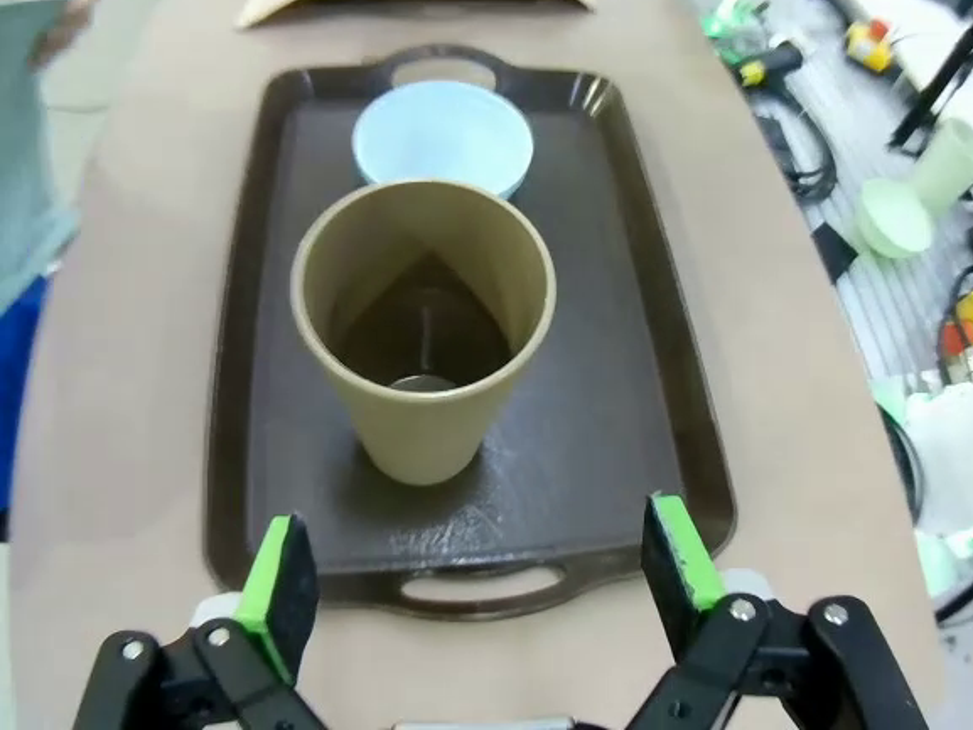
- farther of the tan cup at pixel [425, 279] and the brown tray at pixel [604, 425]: brown tray
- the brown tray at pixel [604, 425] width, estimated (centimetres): 28.4
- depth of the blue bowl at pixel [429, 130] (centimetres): 37.7
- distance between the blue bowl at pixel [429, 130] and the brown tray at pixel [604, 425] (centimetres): 21.7
